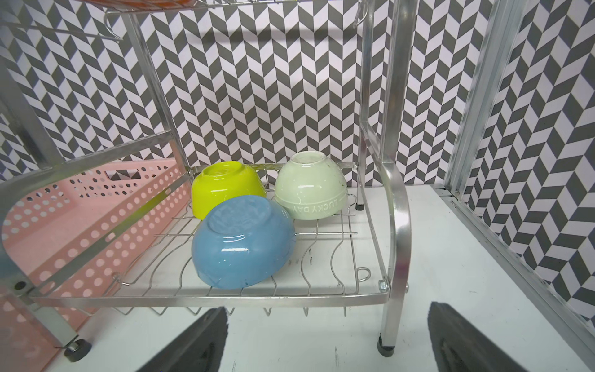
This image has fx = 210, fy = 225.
How far is the rack seen at x=331, y=283 beyond where the jaws currently end, along the gripper axis?
120 millimetres
How big is the sideways gap from the hand to the rack seen at x=331, y=283, and which way?
right: 32 millimetres
